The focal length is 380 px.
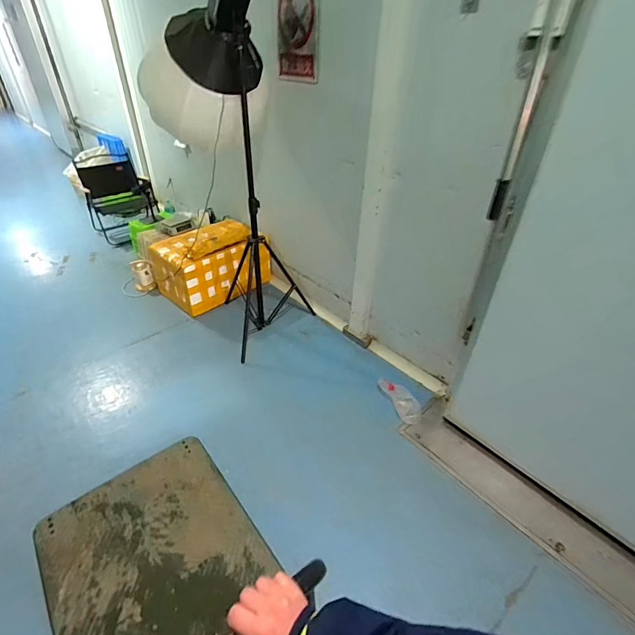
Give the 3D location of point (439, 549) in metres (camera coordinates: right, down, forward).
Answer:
(0.428, 0.827, 1.383)

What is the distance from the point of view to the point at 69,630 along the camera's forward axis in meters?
0.960

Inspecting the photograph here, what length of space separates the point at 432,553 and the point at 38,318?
2.482 m

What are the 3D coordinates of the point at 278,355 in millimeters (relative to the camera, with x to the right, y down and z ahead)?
(-217, 206, 2047)

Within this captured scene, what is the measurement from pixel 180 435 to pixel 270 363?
1.874ft

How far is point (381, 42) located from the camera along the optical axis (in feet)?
4.104

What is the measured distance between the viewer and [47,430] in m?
1.615

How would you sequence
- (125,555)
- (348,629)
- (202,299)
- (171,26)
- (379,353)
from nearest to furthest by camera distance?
(348,629)
(125,555)
(171,26)
(379,353)
(202,299)

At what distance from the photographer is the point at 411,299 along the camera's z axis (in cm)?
176.8

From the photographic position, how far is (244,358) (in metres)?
2.024

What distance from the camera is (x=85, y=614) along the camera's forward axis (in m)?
0.987

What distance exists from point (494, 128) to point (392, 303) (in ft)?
3.088

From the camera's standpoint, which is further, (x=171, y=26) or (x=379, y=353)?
(x=379, y=353)

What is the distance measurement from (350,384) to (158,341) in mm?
1096

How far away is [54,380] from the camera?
6.100 ft

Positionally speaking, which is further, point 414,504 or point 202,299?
point 202,299

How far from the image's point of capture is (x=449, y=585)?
131.7 centimetres

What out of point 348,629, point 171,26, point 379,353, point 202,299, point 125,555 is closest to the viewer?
point 348,629

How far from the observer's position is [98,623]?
38.42 inches

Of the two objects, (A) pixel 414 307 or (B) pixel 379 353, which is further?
(B) pixel 379 353

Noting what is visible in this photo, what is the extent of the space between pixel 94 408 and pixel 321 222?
143.6 cm

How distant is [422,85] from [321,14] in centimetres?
51.8

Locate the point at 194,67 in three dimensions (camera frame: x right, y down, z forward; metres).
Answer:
(-0.487, -0.977, 1.458)
